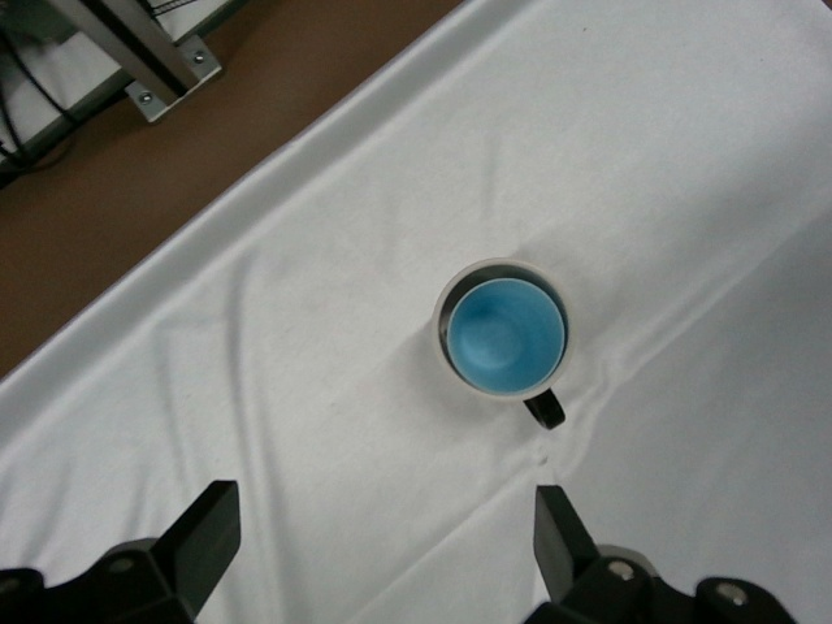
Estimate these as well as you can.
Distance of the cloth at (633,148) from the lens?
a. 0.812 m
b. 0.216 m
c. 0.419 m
c
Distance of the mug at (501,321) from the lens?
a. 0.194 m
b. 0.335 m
b
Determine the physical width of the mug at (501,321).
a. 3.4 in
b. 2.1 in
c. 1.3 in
a
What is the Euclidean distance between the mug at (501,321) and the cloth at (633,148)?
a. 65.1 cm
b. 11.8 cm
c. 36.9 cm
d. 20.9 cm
d
